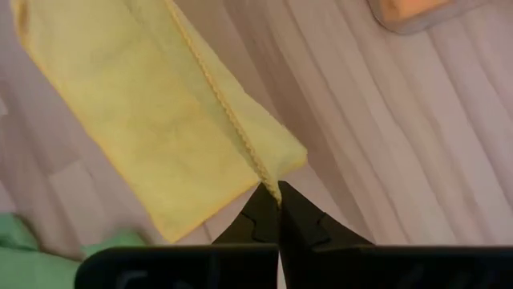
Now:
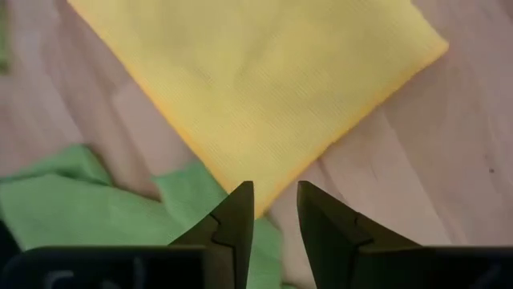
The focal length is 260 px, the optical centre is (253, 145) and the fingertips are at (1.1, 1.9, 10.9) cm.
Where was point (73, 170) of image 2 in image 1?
[0, 238]
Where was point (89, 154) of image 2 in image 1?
[19, 223]
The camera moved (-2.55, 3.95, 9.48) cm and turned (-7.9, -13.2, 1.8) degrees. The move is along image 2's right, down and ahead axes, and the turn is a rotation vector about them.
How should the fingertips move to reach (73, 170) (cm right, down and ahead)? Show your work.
Same point in image 1: (0, 238)
Lens distortion: small
With the camera's turn undone = (0, 238) rotated by (7.9, 13.2, -1.8) degrees = (105, 193)
Disparity in x = 105 − 73 = 32 px
Pixels from centre = 105 − 253 = -148 px
Depth = (focal length × move right − pixels from centre × move ahead) / disparity = (260 × (-2.55) − (-148) × 9.48) / 32 = (-663 − (-1403.04)) / 32 = 740.04 / 32 = 23.1 cm
Right of the camera ≈ -16.3 cm
Down from the camera ≈ 2.2 cm
Offset = (right, down, depth) − fingertips = (-16.3, 2.2, 23.1) − (1.1, 1.9, 10.9) = (-17.4, 0.3, 12.2) cm
If I closed now, would that point be between the fingertips? no
